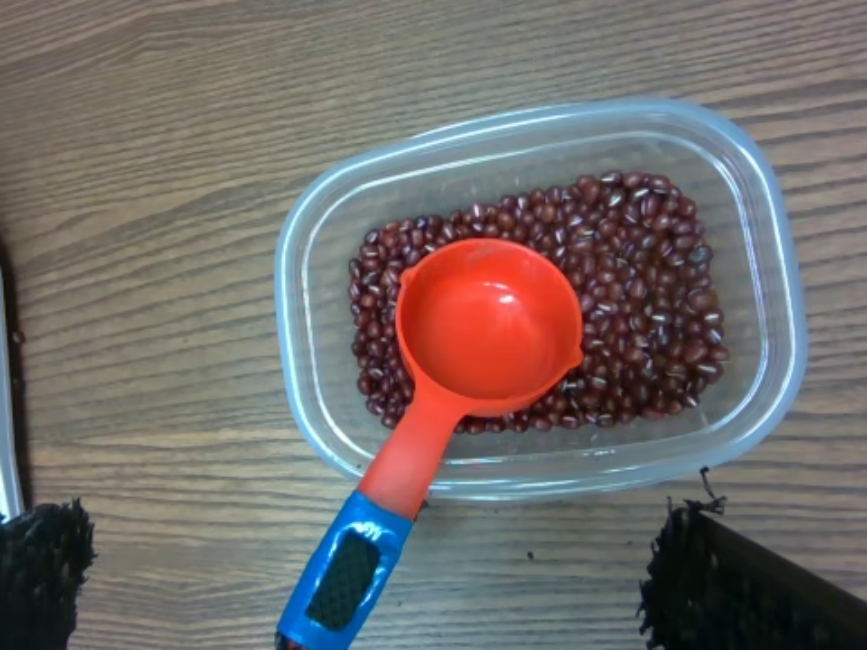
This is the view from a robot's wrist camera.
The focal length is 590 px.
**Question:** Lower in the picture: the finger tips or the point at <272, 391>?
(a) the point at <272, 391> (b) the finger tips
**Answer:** (b) the finger tips

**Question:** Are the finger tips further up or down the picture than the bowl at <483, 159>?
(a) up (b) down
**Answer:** (b) down

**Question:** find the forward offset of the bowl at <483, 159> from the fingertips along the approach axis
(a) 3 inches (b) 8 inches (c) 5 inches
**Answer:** (c) 5 inches

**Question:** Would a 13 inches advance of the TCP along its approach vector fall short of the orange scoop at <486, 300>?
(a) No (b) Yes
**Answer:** (a) No

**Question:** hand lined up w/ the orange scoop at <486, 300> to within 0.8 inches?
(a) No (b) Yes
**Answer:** (a) No

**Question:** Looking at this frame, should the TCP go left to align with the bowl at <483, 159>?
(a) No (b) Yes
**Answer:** (a) No

